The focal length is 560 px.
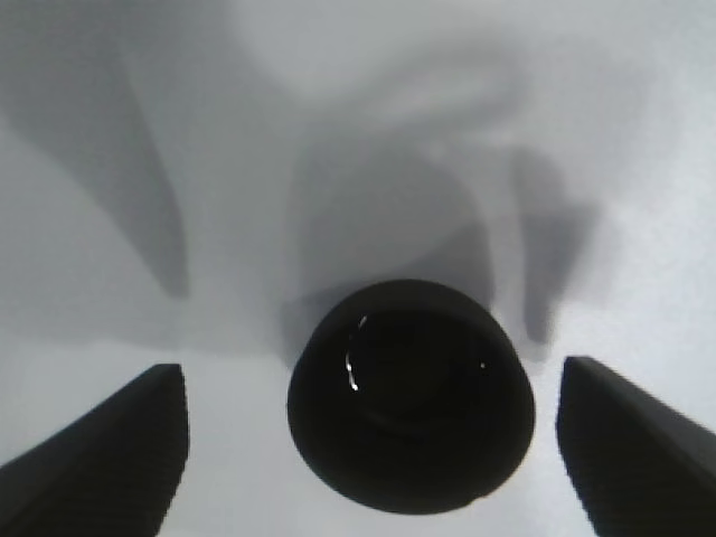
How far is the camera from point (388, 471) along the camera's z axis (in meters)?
0.14

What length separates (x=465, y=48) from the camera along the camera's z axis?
125 mm

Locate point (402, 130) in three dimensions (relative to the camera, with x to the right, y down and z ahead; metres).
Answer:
(0.010, -0.028, 0.132)

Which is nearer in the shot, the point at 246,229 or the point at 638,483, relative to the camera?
the point at 638,483

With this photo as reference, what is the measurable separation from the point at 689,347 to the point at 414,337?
0.225 feet

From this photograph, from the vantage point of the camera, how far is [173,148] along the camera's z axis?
0.14 meters

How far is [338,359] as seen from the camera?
145 millimetres

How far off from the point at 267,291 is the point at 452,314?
49mm

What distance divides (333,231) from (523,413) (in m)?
0.06

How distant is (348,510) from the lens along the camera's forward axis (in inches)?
6.66

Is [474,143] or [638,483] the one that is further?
[474,143]

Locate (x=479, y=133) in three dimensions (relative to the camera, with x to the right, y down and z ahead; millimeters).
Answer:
(28, -27, 130)

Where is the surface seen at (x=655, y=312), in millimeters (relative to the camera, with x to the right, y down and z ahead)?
(73, 16, 139)

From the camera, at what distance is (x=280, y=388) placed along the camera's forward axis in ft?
0.52

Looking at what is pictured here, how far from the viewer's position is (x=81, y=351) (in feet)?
0.53

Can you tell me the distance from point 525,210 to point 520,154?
0.044 ft

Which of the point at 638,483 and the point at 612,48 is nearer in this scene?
the point at 638,483

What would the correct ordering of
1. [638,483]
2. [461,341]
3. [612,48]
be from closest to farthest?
[638,483], [612,48], [461,341]

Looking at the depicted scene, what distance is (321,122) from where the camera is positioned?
0.437ft

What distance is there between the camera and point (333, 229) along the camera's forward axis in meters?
0.14

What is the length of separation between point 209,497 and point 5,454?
0.07 m

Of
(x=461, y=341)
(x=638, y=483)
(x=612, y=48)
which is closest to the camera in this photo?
(x=638, y=483)

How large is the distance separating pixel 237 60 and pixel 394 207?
1.98 inches
